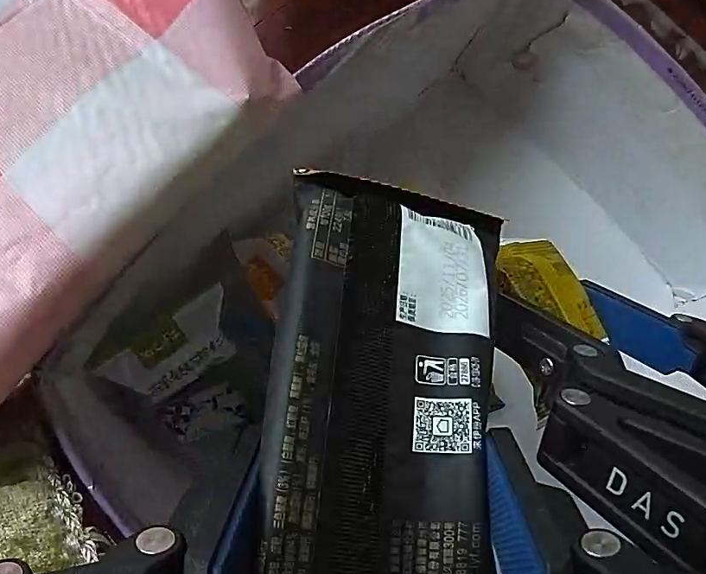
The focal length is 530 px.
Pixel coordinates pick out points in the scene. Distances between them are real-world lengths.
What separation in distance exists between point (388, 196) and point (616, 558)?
0.10 m

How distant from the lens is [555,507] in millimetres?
83

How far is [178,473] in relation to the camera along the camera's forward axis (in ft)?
0.71

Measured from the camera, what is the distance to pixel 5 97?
11.9 cm

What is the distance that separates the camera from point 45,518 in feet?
0.35

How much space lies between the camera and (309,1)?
3.087 ft

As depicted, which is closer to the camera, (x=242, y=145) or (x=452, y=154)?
(x=242, y=145)

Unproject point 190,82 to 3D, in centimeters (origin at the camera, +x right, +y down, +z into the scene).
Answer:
(-4.4, -5.5, 13.2)

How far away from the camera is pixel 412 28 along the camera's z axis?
8.16 inches

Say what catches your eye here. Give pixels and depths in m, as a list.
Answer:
- long black snack packet (384, 421): 0.110 m

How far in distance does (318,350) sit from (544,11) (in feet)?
0.82

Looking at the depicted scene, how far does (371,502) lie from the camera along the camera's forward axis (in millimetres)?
100

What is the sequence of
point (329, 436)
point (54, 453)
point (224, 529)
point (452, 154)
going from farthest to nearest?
point (452, 154)
point (54, 453)
point (329, 436)
point (224, 529)

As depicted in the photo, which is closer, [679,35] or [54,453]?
[54,453]

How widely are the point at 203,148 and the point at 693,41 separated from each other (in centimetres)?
176.7

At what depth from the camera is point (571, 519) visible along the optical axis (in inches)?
3.12

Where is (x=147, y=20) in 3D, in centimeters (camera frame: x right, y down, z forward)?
(-5.9, -7.6, 13.1)

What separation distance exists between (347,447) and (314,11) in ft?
3.31
